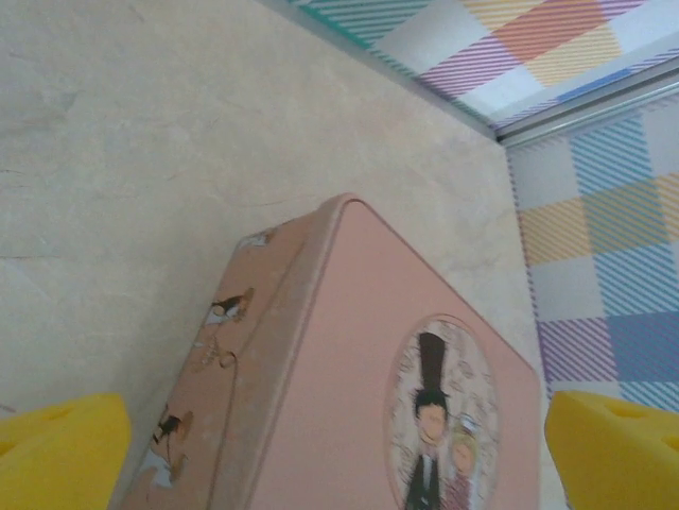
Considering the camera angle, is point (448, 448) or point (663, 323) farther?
point (663, 323)

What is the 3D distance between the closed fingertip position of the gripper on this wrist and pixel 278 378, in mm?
61

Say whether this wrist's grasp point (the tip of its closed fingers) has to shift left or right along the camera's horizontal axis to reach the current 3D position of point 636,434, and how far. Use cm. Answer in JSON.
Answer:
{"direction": "right", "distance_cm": 5.0}

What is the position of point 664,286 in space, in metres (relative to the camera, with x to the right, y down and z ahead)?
(0.430, 0.039, 0.535)

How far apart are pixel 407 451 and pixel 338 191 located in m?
0.196

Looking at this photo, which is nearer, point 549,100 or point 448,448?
point 448,448

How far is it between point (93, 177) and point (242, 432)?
13.9cm

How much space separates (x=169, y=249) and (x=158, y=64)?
0.349ft

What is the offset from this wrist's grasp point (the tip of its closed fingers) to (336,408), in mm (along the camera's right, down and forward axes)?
(1, 25, 72)

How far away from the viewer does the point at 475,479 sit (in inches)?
9.06

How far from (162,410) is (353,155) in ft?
0.785

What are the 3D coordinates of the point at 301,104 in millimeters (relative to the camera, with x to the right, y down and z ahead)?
(-24, -114, 314)

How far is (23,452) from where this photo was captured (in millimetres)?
65

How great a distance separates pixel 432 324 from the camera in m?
0.227

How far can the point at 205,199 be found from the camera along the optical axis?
0.785 feet

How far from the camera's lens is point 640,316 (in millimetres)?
551

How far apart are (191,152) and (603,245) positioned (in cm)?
58.0

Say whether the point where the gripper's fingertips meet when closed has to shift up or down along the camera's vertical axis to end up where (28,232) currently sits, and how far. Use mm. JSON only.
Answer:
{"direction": "up", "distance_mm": 45}

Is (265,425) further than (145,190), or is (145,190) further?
(145,190)

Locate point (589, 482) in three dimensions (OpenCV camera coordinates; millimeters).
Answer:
(49, 44, 79)

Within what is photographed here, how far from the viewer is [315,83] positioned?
33.0 centimetres

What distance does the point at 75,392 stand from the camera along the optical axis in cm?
17.6

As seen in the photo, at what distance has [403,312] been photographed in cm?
21.0

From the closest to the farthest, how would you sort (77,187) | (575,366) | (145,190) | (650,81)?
(77,187) → (145,190) → (650,81) → (575,366)

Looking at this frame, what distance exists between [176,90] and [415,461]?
23.5 cm

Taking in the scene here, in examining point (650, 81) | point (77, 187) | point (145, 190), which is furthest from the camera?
point (650, 81)

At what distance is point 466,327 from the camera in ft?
0.833
